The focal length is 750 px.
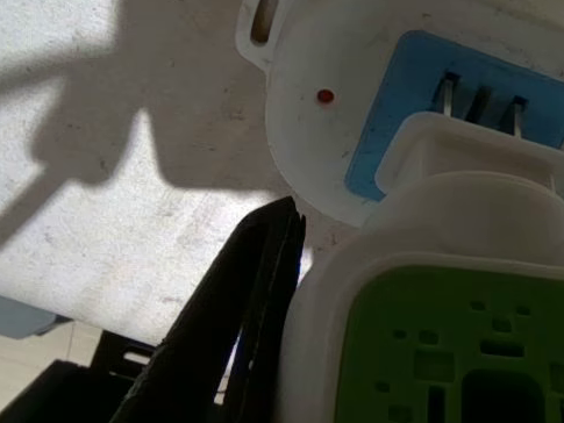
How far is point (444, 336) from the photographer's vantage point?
81mm

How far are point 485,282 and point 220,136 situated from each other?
0.108 meters

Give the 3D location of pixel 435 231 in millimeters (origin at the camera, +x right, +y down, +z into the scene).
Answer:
(19, 2, 92)

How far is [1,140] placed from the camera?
0.192 m

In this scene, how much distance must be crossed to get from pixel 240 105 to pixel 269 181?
0.021 m

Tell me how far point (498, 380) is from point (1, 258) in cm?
16.9

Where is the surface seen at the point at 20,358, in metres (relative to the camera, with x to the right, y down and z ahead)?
(-0.462, 0.266, 1.424)

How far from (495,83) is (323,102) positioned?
0.033 meters

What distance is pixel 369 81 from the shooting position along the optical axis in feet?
0.467

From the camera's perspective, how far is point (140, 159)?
189 mm

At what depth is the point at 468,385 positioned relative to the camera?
7.8 centimetres

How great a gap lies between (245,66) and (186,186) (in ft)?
0.121

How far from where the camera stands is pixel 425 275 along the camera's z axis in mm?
85

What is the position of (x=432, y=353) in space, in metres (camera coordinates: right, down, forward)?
(0.016, 0.015, 0.079)

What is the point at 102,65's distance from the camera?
0.176 m

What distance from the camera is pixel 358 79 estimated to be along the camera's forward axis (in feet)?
0.467

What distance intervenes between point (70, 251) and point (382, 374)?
0.149m

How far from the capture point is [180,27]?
167mm
